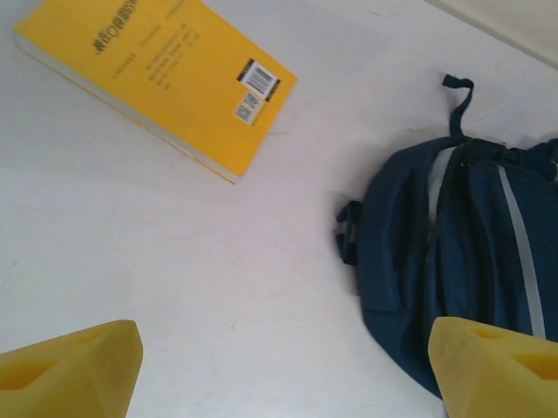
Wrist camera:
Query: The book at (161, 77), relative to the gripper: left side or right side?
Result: Left.
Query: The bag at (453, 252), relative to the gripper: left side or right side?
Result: Right.
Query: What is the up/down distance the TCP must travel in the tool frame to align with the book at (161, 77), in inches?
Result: 1.8 inches up.
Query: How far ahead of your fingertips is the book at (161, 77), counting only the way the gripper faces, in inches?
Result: 9.9 inches.
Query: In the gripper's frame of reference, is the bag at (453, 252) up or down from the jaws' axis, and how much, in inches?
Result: 4.4 inches down.
